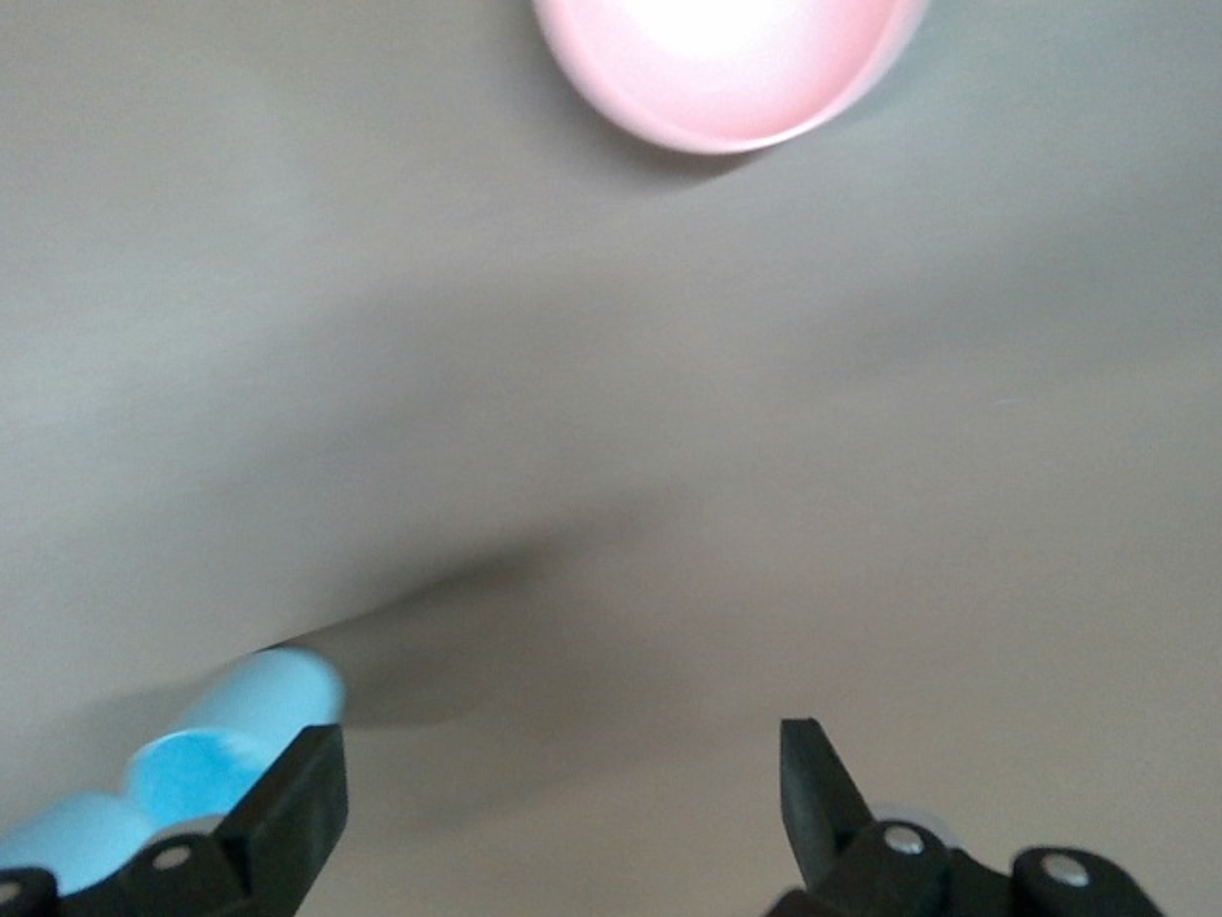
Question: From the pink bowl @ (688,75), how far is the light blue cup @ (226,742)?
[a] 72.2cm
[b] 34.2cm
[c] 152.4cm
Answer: [b]

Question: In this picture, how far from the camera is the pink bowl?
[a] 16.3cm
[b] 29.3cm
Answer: [b]

